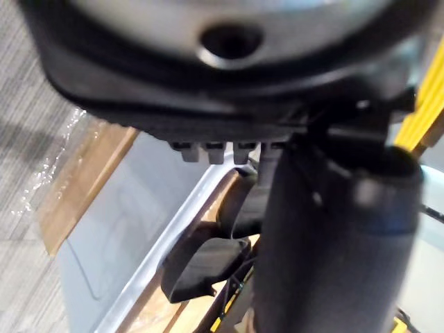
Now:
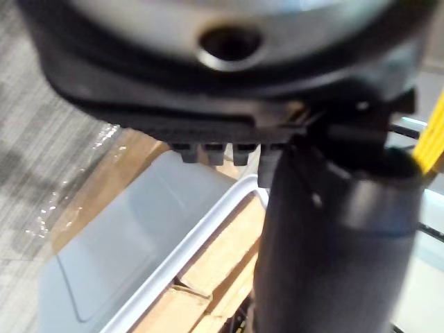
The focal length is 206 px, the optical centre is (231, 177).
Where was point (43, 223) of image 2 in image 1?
[27, 203]
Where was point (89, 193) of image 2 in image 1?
[71, 172]
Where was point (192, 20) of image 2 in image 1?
moved
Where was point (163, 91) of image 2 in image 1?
on the gripper
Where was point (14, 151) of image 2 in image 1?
out of view
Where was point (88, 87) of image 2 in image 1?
on the gripper
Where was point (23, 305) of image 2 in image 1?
[19, 282]
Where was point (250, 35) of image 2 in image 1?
on the gripper
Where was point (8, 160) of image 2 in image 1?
out of view
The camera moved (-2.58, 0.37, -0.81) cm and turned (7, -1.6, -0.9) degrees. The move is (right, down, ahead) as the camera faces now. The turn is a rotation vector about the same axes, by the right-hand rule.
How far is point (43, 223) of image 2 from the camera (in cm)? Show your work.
Same point in image 1: (27, 203)
Lens distortion: small
Corrected for the turn = (27, 203) rotated by (-7, 1.6, 0.9) degrees = (33, 225)
Shift in x = 33 − 43 = -10 px
Pixels from centre = 33 − 231 = -198 px
Depth = (focal length × move right − pixels from centre × move ahead) / shift = (206 × (-2.58) − (-198) × (-0.81)) / (-10) = (-531.48 − 160.38) / (-10) = -691.86 / (-10) = 69.2 cm
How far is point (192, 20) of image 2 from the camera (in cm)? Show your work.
Same point in image 1: it moved, so can't triangulate
Depth ≈ 4.0 cm
